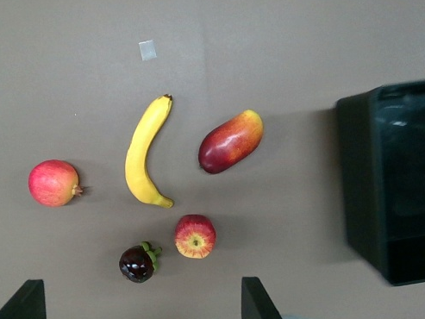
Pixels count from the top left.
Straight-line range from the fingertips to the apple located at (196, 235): 38.4 centimeters.
